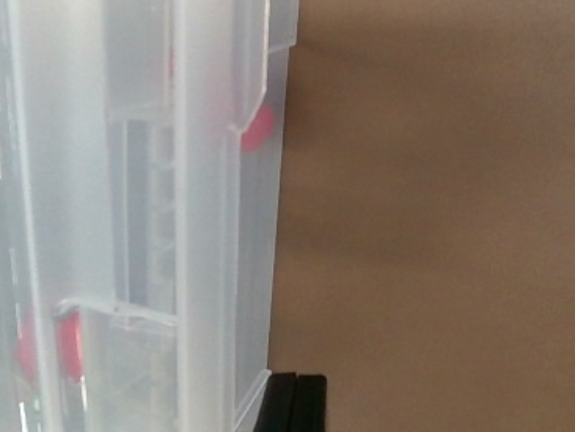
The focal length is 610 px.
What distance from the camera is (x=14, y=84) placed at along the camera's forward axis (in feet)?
0.87

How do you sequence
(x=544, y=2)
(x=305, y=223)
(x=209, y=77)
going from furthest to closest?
1. (x=305, y=223)
2. (x=544, y=2)
3. (x=209, y=77)

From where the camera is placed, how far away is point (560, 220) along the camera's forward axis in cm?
27.3

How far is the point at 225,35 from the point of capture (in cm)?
16.9

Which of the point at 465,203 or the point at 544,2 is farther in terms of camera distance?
the point at 465,203

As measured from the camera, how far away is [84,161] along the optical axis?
275 mm

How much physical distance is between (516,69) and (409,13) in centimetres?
5.5

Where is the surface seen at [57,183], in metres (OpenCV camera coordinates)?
(-0.102, -0.015, 0.278)

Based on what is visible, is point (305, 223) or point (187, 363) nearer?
point (187, 363)

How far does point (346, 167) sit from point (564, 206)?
0.11 metres

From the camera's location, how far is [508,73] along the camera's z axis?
262 mm

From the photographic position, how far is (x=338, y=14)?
283 mm

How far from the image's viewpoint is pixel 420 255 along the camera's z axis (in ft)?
1.00

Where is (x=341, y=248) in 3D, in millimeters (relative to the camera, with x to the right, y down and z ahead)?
(29, 17, 321)

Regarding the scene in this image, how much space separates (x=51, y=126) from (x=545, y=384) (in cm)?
26.5

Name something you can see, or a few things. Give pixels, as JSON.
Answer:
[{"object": "red block", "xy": [256, 128]}]

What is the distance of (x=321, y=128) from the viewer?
11.99 inches

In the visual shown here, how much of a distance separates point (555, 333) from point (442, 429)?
0.09 meters
